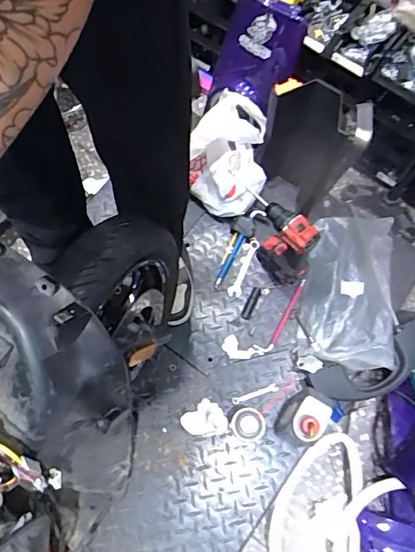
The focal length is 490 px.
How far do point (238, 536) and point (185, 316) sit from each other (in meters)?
0.497

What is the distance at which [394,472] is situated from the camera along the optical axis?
51.71 inches

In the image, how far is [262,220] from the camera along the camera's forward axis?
3.946 feet

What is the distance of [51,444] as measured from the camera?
0.524 metres

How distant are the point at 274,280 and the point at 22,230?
611 mm

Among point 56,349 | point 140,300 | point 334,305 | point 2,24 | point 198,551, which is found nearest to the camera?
point 2,24

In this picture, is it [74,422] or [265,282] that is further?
[265,282]

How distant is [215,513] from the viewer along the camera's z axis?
1068 mm

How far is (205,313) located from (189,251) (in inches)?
6.38

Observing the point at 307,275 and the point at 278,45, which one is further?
the point at 307,275

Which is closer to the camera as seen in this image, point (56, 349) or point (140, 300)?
point (56, 349)

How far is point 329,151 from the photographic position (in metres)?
1.045

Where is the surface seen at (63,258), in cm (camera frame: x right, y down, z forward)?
(-21.5, -2.6, 71.5)

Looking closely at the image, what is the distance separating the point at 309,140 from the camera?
1054 millimetres

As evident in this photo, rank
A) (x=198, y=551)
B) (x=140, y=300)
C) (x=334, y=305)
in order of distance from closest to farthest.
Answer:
(x=140, y=300) → (x=198, y=551) → (x=334, y=305)

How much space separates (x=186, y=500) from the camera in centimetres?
106.1

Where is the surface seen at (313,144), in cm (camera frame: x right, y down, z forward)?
(22.7, -28.2, 105.3)

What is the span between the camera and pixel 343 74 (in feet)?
3.908

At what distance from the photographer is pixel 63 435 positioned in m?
0.534

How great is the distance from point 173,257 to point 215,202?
293 millimetres

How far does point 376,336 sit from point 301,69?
2.204 feet

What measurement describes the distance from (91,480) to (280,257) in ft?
2.269

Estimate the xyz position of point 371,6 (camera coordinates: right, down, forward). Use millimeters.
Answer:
(335, -552, 1011)
